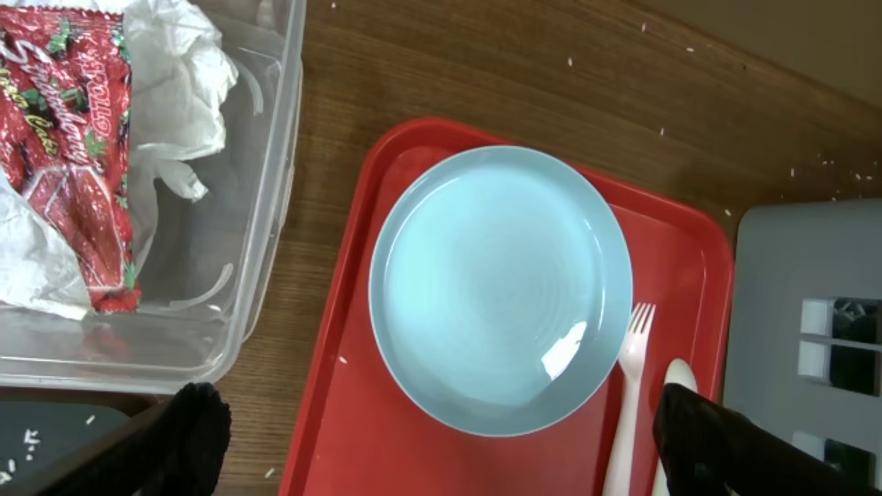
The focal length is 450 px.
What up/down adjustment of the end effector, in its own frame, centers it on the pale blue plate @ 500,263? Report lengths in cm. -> 7.0 down
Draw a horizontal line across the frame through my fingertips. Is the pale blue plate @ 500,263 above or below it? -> Above
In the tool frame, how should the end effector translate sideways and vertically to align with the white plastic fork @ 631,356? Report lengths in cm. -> 14.0 right, 14.2 down
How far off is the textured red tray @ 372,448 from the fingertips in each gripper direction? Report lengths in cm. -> 4.2 left, 16.0 down, 12.3 forward
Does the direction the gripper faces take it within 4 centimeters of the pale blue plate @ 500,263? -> No
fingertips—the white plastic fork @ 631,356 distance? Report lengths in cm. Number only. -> 27.5
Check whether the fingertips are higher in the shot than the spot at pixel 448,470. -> Yes
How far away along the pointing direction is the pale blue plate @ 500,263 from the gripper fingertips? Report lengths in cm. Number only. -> 19.8
